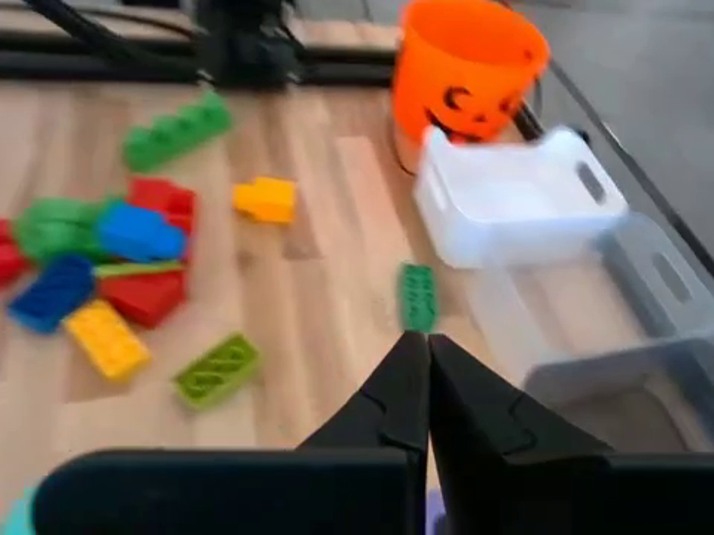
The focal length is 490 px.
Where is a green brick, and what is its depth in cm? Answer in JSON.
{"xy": [223, 369], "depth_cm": 37.3}
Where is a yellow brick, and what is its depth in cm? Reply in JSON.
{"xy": [110, 344], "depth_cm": 36.5}
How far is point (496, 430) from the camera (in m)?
0.064
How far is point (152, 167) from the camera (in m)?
0.506
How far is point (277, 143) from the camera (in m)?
0.572
